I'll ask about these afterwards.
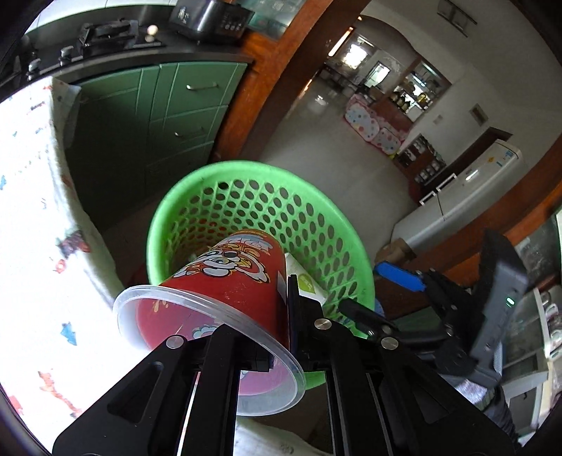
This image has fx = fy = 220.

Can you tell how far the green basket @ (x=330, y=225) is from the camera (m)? 0.317
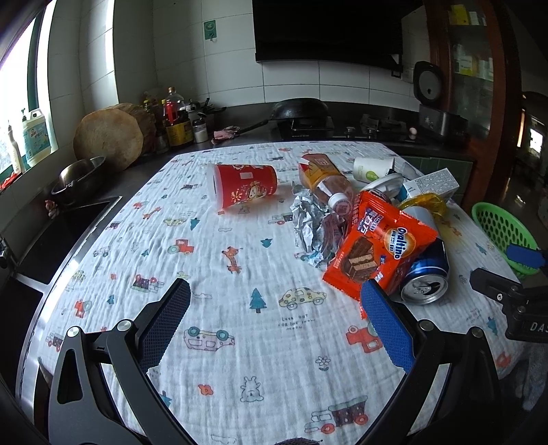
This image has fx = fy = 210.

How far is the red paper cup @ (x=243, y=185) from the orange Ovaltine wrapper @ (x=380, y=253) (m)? 0.239
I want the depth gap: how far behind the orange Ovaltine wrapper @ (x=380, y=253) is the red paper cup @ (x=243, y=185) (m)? 0.163
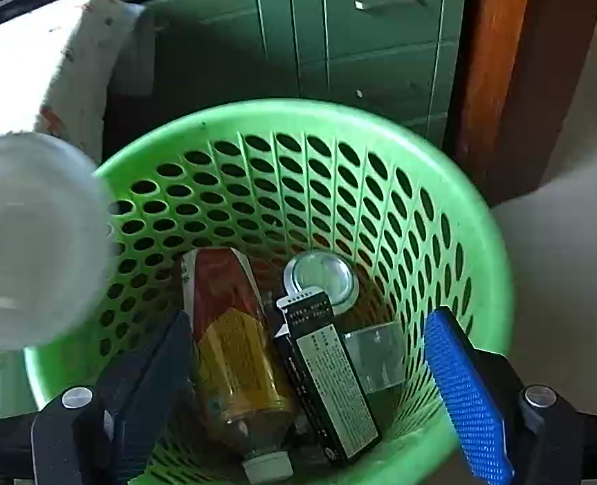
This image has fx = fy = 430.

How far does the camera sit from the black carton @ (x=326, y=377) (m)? 0.292
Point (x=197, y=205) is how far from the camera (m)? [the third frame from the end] 0.247
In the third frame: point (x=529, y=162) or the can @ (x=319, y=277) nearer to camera can @ (x=319, y=277)
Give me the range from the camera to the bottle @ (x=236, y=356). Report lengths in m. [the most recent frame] 0.281
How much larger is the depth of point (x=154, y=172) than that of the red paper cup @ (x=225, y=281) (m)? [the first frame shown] 0.683
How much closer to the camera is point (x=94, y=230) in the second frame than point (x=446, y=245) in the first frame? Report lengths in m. 0.518
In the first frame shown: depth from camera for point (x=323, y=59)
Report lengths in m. 0.783
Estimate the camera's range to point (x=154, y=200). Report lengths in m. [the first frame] 0.933
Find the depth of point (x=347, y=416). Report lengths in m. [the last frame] 0.286
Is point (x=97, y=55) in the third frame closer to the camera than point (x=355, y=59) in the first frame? Yes.
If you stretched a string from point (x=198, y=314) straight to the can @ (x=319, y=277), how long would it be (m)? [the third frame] 0.105
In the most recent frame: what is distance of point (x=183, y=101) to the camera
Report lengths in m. 0.768
